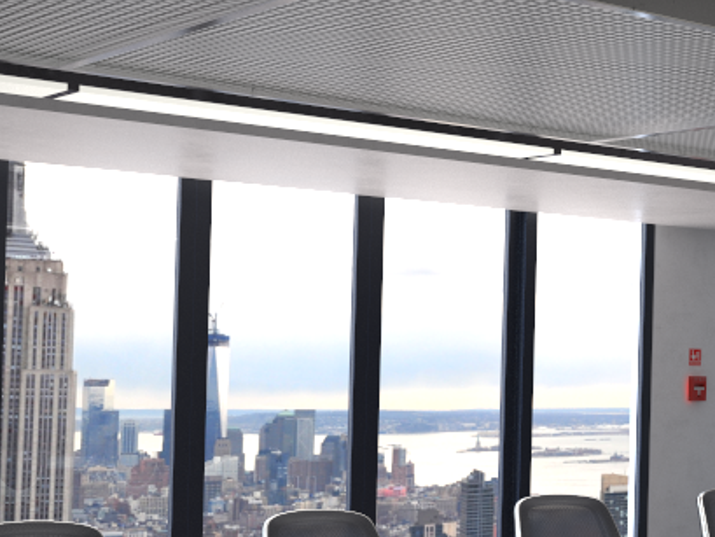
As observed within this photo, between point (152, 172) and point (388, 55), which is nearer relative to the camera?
point (388, 55)

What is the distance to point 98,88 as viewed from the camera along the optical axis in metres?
4.98

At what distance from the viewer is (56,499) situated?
8074mm

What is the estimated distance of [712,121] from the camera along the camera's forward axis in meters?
4.09

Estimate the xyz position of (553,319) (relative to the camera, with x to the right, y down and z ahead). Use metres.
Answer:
(1.26, 0.33, 9.91)

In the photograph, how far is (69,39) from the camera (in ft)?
11.0

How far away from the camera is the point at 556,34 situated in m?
3.09

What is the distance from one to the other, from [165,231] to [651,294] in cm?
359

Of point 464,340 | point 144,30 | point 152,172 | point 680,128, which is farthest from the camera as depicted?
point 464,340

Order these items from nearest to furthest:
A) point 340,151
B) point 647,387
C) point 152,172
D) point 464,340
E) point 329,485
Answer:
point 340,151 → point 152,172 → point 329,485 → point 464,340 → point 647,387

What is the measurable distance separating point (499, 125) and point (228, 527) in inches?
190

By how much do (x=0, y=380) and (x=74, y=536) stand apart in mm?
3655

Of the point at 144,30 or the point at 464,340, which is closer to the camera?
the point at 144,30

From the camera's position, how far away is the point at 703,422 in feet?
34.8

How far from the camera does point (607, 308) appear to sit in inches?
401

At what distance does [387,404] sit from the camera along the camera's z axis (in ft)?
30.3

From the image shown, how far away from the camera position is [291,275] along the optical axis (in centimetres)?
889

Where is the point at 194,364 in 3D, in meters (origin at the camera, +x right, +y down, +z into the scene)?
(-0.88, 0.53, 8.52)

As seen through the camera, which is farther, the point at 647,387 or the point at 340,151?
the point at 647,387

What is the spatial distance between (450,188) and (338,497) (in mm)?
1993

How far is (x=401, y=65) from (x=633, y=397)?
713 centimetres

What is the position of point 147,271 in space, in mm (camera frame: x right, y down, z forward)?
(-1113, 22, 8395)

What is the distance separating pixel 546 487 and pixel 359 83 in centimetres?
647
